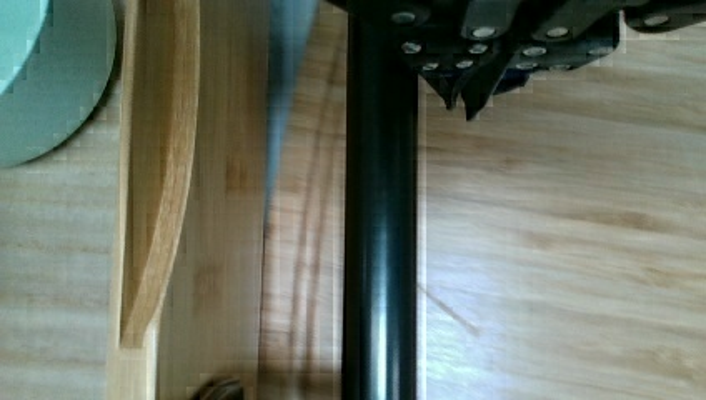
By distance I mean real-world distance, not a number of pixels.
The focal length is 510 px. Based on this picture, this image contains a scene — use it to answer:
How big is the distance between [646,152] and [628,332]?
74 millimetres

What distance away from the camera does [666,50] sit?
220 millimetres

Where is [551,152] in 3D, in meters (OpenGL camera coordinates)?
(0.081, 0.018, -0.218)

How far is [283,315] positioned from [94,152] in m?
0.106

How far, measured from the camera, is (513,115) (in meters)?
0.220

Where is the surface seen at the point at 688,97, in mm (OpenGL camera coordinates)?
(138, 41, -217)

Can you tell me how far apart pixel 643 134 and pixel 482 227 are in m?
0.078

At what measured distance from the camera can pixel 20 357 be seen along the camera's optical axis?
21.3 centimetres

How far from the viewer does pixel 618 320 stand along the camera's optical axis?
0.209 m

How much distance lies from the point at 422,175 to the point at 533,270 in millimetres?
60

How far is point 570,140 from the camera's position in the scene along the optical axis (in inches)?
8.57

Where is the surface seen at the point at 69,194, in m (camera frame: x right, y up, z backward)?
(-0.123, 0.000, -0.217)

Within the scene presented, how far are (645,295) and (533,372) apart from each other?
55 millimetres

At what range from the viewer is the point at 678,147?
0.215 metres

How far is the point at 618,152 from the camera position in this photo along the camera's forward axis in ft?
0.709

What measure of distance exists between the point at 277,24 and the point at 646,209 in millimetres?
175

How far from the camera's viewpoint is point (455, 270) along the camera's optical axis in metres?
0.215

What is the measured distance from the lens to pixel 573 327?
0.688ft
